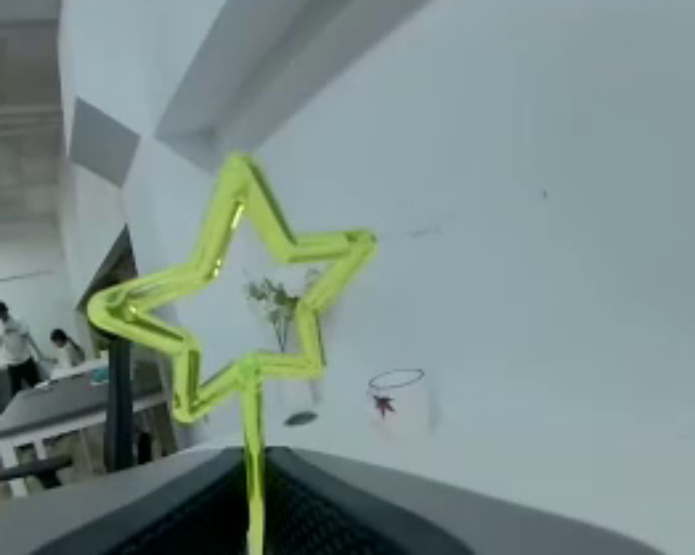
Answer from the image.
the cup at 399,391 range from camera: 53.2 cm
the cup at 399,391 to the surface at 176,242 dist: 64.9 cm
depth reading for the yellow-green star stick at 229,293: 95.5 cm
